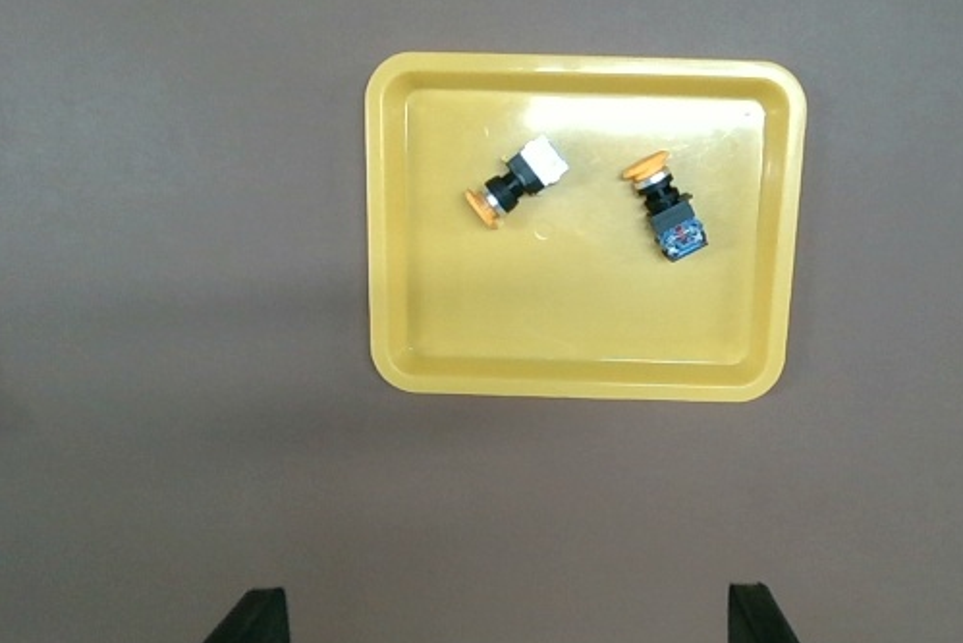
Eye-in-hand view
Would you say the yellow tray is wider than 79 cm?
no

